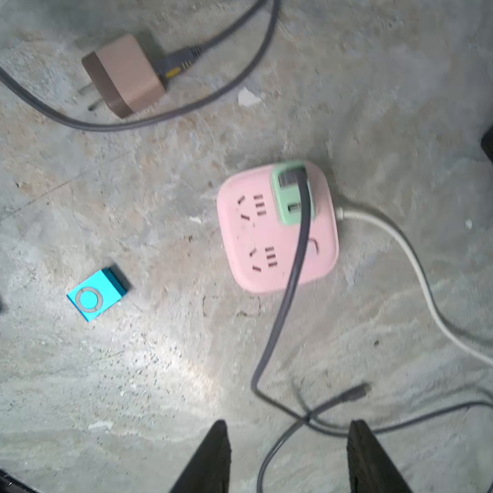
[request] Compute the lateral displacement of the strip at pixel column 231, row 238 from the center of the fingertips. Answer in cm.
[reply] Approximately 5cm left.
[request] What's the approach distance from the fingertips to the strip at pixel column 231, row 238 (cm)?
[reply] Roughly 18cm ahead of the tips.
